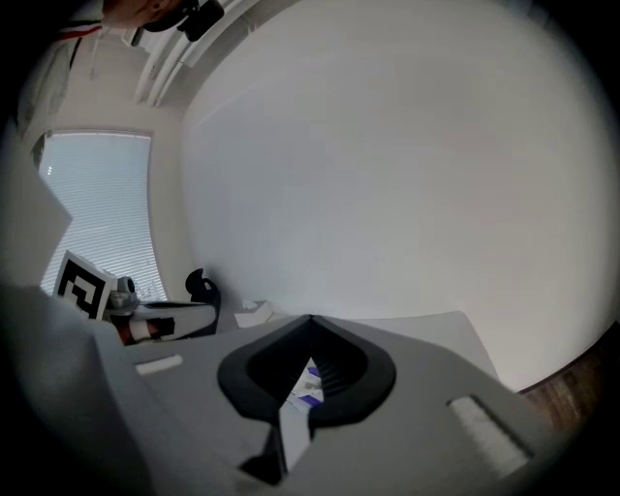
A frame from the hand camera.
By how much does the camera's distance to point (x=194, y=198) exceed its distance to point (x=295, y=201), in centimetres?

approx. 34.9 cm

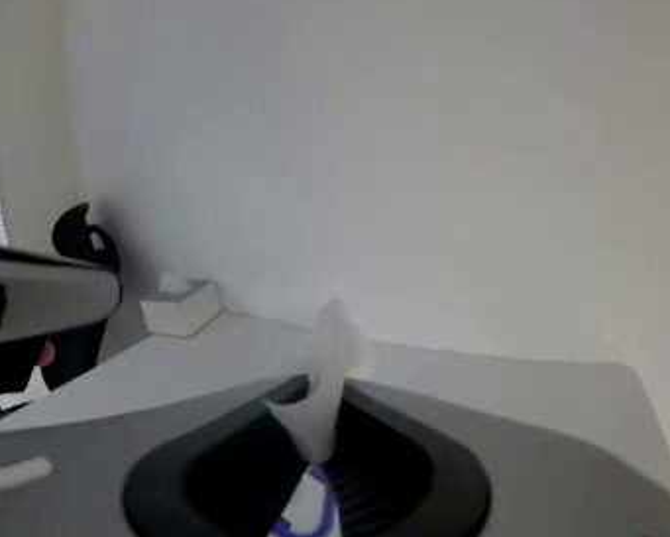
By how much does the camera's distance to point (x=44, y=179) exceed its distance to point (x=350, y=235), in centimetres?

approx. 35.0 cm

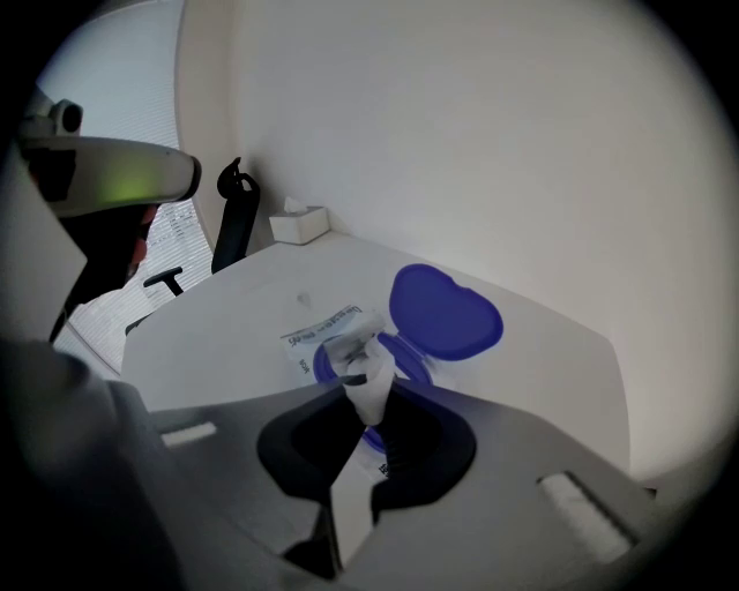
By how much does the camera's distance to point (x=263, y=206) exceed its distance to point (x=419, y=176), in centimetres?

approx. 38.3 cm

